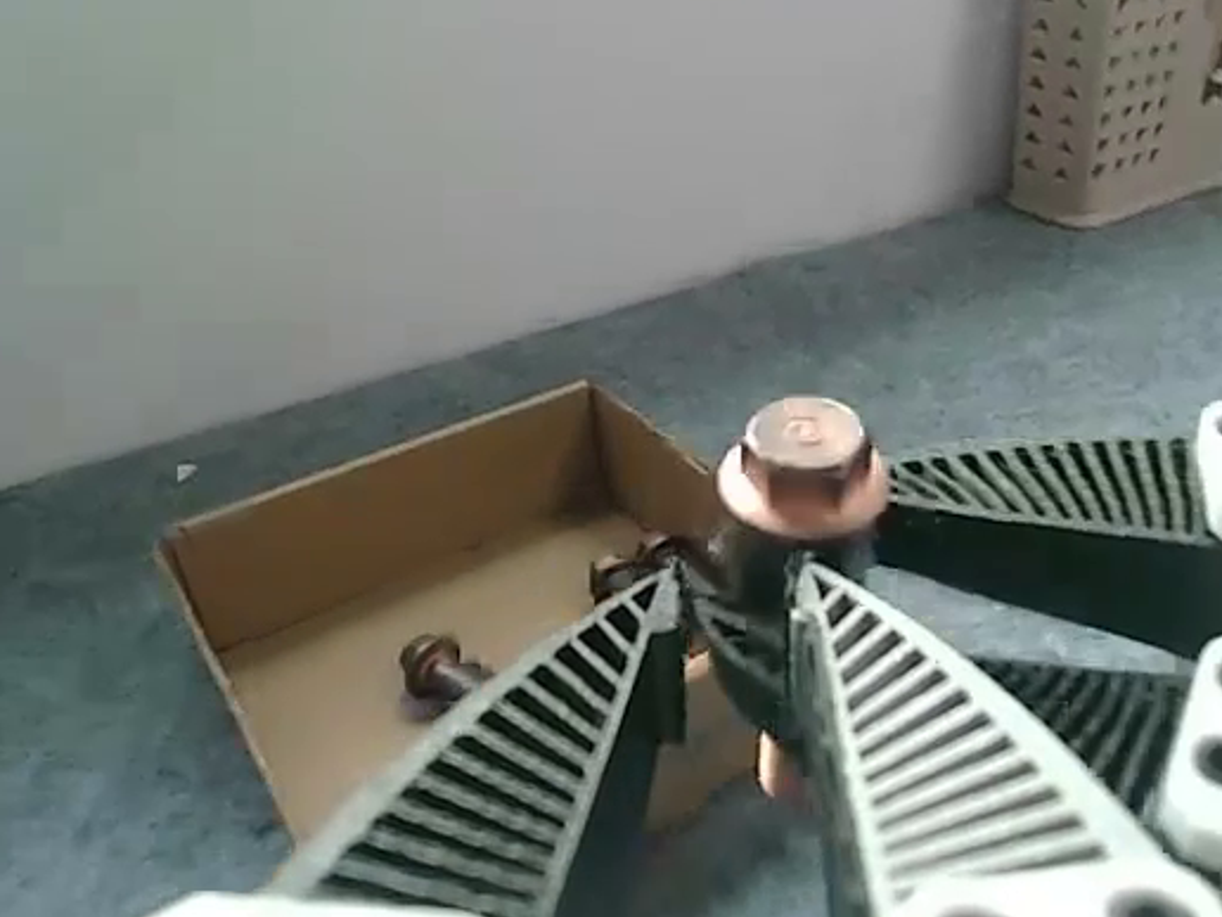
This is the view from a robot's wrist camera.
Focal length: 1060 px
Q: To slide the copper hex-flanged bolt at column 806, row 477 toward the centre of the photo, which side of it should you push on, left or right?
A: Right
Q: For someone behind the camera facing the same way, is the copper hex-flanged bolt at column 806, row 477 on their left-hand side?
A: No
